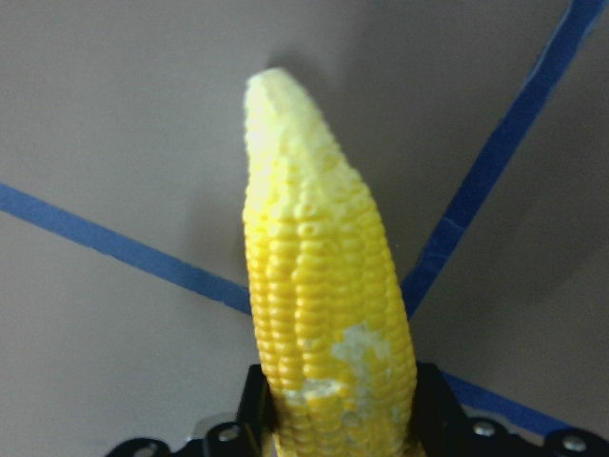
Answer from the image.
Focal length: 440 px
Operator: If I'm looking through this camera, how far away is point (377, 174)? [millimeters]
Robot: 148 millimeters.
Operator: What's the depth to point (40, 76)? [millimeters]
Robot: 141 millimeters.
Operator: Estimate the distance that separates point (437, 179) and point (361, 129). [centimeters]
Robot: Straight line: 3.1 centimeters.
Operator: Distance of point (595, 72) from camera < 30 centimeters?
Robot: yes
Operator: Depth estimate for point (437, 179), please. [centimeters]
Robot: Roughly 14.8 centimeters from the viewpoint.
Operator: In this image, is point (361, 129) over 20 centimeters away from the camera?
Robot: no
